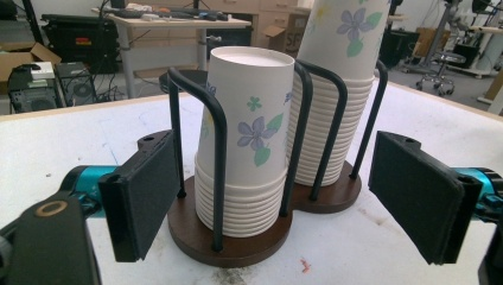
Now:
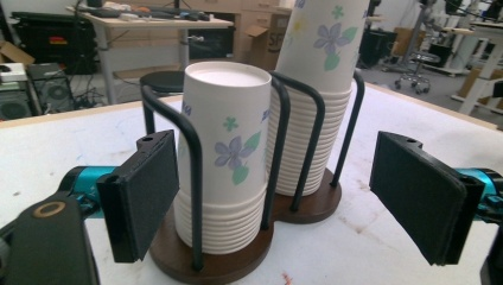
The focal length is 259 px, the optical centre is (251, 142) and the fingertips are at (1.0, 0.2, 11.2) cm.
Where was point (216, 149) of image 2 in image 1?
[239, 128]
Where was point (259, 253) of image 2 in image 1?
[278, 238]
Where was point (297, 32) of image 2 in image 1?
[319, 19]
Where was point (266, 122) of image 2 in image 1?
[288, 105]
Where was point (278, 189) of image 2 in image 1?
[297, 178]
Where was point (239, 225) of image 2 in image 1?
[258, 208]
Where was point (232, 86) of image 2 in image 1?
[257, 66]
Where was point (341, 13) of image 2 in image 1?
out of view
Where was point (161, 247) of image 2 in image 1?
[182, 228]
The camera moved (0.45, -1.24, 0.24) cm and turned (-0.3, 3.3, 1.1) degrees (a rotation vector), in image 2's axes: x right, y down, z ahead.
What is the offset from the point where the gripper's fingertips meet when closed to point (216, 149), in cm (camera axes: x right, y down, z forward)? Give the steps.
In image 1: (239, 128)
Lens distortion: small
With the camera's turn undone = (239, 128) rotated by (0.3, -3.3, -1.1) degrees = (224, 127)
Shift in y = 127 - 149 = -22 px
Pixels from centre = 127 - 142 = -15 px
Depth = (focal length * move down - pixels from centre * move ahead) / shift = (259 * (-1.24) - (-15) * 0.24) / (-22) = (-321.16 - (-3.6)) / (-22) = -317.56 / (-22) = 14.4 cm
Right of the camera = (x - centre x) * depth / focal length = (216 - 251) * 14.4 / 259 = -1.9 cm
Down from the camera = (y - centre y) * depth / focal length = (149 - 142) * 14.4 / 259 = 0.4 cm
Offset = (right, down, depth) - fingertips = (-1.9, 0.4, 14.4) - (1.0, 0.2, 11.2) = (-2.9, 0.2, 3.2) cm
Would closing now pinch that exact spot? no
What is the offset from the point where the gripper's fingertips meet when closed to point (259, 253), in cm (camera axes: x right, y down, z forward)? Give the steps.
In image 1: (278, 238)
Lens distortion: small
With the camera's turn undone = (278, 238) rotated by (0.3, -3.3, -1.1) degrees = (265, 236)
Shift in y = 236 - 253 = -17 px
Pixels from centre = 236 - 142 = 94 px
Depth = (focal length * move down - pixels from centre * move ahead) / shift = (259 * (-1.24) - 94 * 0.24) / (-17) = (-321.16 - 22.56) / (-17) = -343.72 / (-17) = 20.2 cm
Right of the camera = (x - centre x) * depth / focal length = (259 - 251) * 20.2 / 259 = 0.6 cm
Down from the camera = (y - centre y) * depth / focal length = (253 - 142) * 20.2 / 259 = 8.7 cm
Offset = (right, down, depth) - fingertips = (0.6, 8.7, 20.2) - (1.0, 0.2, 11.2) = (-0.4, 8.5, 9.0) cm
Would closing now pinch that exact spot? no
